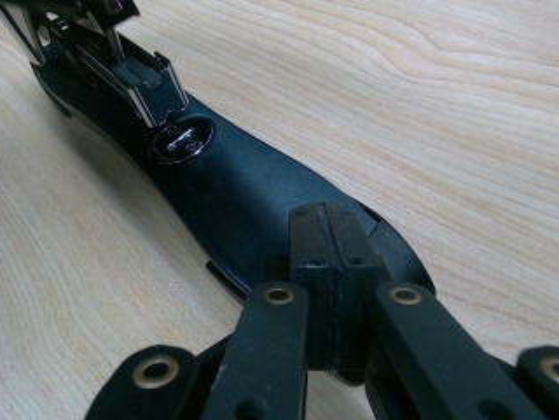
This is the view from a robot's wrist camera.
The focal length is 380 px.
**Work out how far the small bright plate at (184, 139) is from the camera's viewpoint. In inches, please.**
6.1 inches, roughly.

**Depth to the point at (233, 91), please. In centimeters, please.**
I'd estimate 19.2 centimeters.

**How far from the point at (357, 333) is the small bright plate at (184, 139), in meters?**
My estimate is 0.109 meters.

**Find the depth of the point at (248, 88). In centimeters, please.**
Estimated at 19.1 centimeters.

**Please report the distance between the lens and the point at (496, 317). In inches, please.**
It's about 4.3 inches away.

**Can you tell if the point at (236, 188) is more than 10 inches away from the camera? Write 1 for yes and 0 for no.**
0

